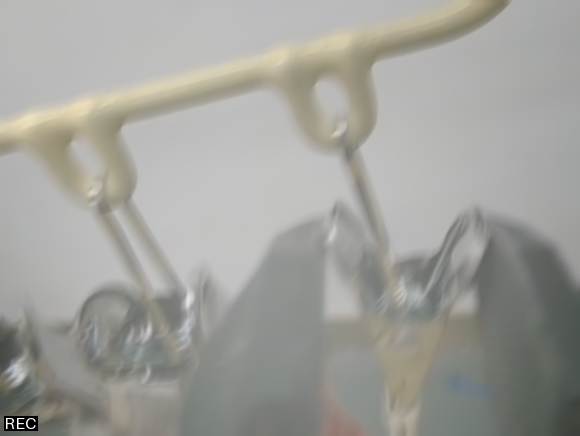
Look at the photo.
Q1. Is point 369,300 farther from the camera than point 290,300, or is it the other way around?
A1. point 369,300

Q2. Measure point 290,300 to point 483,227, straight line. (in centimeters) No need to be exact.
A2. 4

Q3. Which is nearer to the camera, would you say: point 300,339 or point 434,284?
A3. point 300,339

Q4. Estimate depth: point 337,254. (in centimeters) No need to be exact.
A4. 10

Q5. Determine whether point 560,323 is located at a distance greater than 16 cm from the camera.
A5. No.

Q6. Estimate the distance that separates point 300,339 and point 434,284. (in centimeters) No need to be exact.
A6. 4

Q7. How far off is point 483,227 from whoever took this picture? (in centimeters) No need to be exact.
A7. 9

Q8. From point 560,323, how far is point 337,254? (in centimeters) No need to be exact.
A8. 4

